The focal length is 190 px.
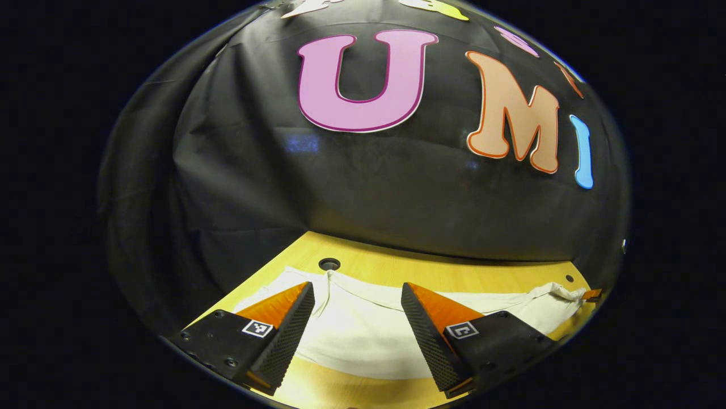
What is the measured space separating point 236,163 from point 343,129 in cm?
15.9

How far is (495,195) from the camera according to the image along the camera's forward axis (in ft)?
0.486

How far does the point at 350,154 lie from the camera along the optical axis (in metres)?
0.167

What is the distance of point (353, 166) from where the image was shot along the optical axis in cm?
17.4

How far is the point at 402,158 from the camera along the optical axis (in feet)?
0.509

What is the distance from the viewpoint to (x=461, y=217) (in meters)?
0.174

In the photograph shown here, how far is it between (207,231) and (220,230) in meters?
0.028

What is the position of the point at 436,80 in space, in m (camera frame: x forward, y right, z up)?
(0.106, 0.061, 0.120)

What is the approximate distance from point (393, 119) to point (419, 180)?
69mm

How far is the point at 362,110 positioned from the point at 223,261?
0.340 metres

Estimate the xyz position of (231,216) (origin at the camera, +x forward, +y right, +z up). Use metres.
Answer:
(0.227, -0.202, -0.014)

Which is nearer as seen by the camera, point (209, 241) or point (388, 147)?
point (388, 147)

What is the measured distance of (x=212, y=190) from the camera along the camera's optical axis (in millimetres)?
200

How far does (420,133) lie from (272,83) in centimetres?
17.1

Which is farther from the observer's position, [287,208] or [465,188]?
[287,208]

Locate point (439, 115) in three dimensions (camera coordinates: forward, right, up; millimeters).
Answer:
(123, 64, 87)

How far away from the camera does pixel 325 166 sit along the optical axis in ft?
0.602

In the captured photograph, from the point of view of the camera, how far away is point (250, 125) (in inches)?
6.68

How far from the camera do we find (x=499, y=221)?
0.163 metres

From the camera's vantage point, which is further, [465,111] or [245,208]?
[245,208]

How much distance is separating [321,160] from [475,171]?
15.3 cm
